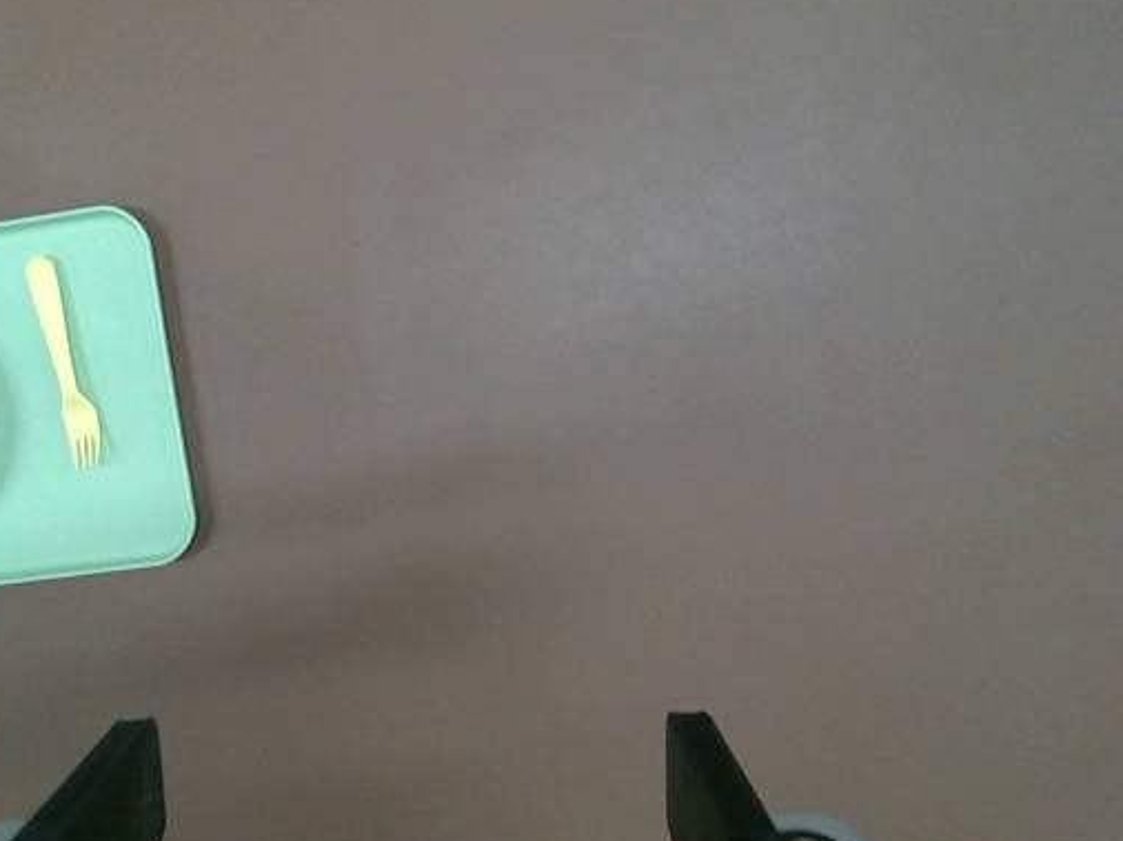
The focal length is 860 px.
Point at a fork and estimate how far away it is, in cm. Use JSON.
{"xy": [78, 411], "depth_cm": 63.4}
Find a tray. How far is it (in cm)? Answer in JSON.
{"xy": [29, 520], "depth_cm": 64.4}
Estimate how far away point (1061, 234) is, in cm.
57.7
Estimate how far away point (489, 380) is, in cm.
61.4
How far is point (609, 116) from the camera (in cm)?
59.3
